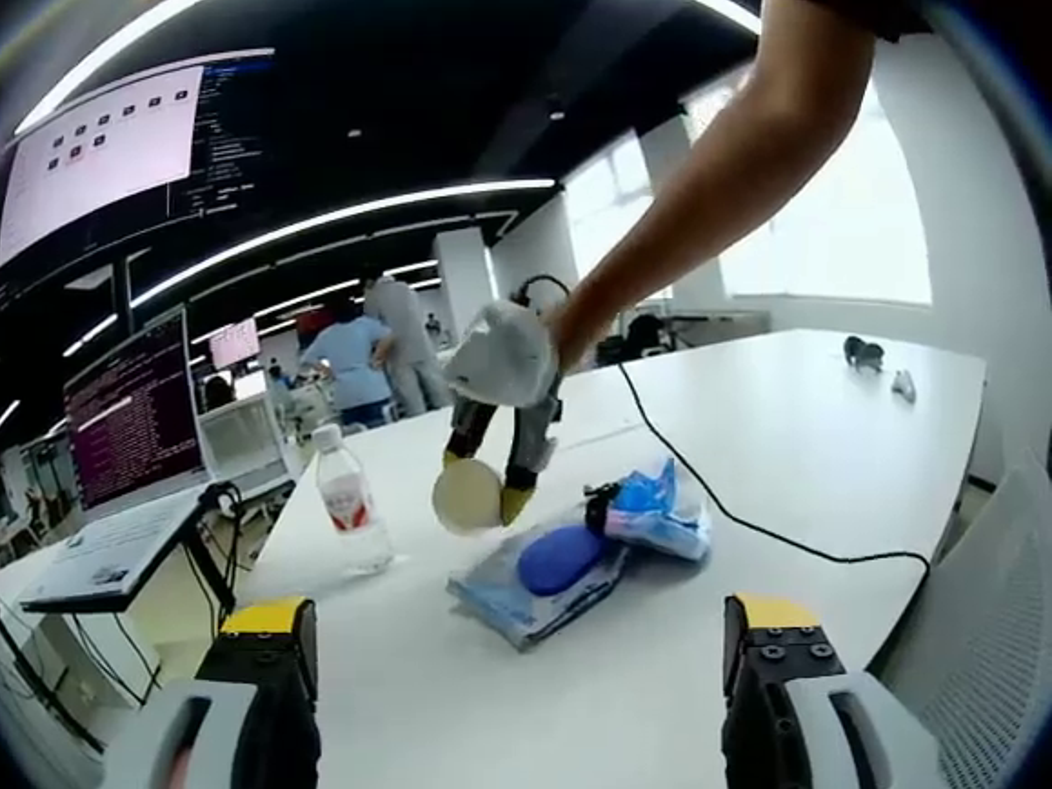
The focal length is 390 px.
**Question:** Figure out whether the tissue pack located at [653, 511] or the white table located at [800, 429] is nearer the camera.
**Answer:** The tissue pack is the nearer one.

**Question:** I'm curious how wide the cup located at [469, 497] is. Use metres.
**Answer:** I'd say 0.065 m.

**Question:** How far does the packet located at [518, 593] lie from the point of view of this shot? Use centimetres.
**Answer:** About 33.6 cm.

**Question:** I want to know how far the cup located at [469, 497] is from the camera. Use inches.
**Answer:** Its depth is about 13.9 in.

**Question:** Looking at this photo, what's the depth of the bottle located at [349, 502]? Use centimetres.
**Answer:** The depth is 39.0 cm.

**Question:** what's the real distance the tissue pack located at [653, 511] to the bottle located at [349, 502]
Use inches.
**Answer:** Estimated: 12.2 in.

